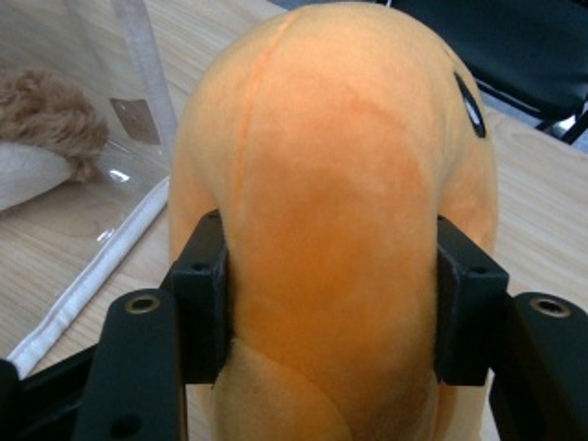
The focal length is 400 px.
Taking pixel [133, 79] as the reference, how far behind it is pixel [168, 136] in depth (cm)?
2.8
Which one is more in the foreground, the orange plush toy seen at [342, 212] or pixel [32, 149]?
orange plush toy seen at [342, 212]
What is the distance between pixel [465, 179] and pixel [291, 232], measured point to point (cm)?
5.4
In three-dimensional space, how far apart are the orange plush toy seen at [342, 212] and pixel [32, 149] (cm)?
15.6
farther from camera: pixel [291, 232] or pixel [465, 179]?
pixel [465, 179]
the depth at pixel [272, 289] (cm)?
7.9
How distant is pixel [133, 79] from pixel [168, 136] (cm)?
3.5
